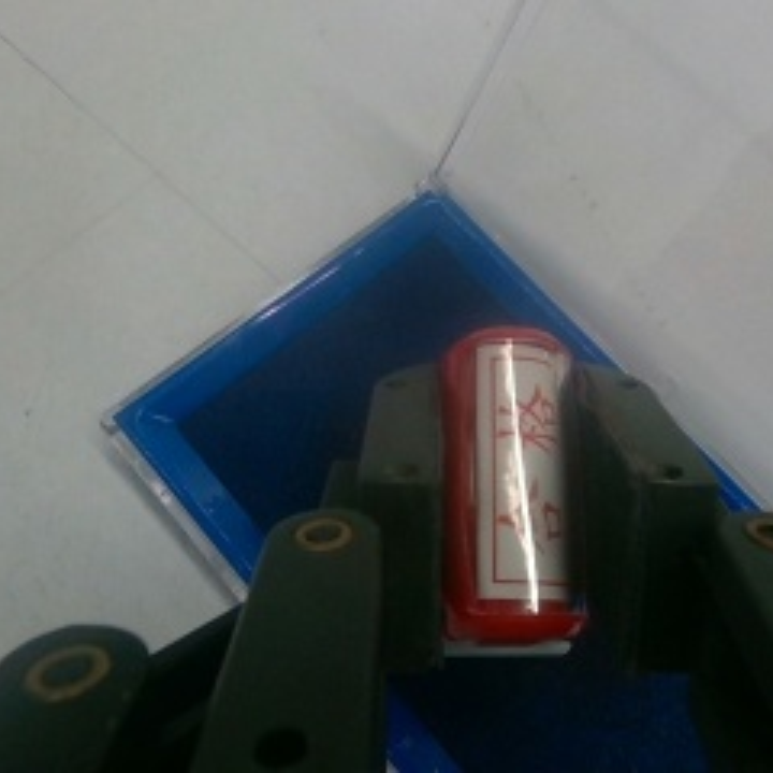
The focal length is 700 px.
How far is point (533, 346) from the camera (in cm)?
10.4
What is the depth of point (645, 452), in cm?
8.0
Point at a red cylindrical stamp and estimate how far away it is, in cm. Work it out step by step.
Pixel: (504, 368)
Edge pixels: (500, 329), (515, 641)
Apparent span = sqrt((515 - 500)^2 + (641 - 329)^2) = 312 px
Real span ≈ 4.4 cm
Distance = focal length * real span / apparent span = 700 * 4.4 / 312 = 9.9 cm
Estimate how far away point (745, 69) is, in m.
0.200
